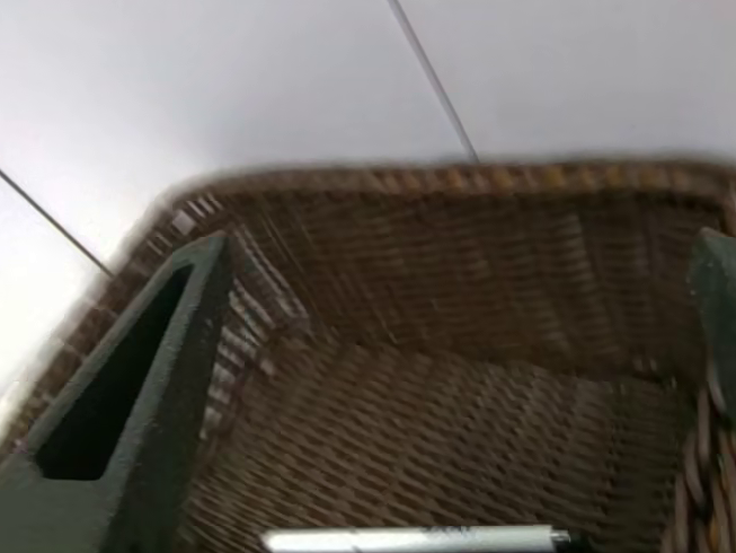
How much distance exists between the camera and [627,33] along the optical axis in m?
0.208

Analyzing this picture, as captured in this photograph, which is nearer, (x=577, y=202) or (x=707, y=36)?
(x=707, y=36)

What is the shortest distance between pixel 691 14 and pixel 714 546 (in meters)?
0.136

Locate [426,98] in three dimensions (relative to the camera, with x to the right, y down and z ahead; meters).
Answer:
(0.022, -0.065, 0.269)

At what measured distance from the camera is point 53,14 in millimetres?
341

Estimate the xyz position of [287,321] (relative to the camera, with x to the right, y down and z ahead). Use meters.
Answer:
(-0.044, 0.025, 0.409)

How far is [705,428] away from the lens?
17.8 centimetres

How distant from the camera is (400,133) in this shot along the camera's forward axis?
0.957 feet

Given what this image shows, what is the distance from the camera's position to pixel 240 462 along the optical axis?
37.5 centimetres

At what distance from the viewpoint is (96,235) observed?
55.8 centimetres

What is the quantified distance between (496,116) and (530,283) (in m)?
0.070

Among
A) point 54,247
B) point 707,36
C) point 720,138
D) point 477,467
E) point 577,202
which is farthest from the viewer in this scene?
point 54,247

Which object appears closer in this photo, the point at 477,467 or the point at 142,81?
the point at 477,467

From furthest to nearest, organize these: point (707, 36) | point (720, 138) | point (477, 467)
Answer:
point (477, 467) → point (720, 138) → point (707, 36)

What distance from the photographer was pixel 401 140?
0.296 metres

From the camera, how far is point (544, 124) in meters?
0.252

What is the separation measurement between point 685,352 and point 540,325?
5.9 centimetres

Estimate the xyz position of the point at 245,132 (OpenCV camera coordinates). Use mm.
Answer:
(-57, -67, 347)

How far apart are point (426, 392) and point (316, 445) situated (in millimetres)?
62

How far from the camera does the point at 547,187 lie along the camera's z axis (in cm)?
25.3

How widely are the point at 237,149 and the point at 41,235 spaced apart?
0.919 ft

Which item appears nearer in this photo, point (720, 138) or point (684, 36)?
point (684, 36)
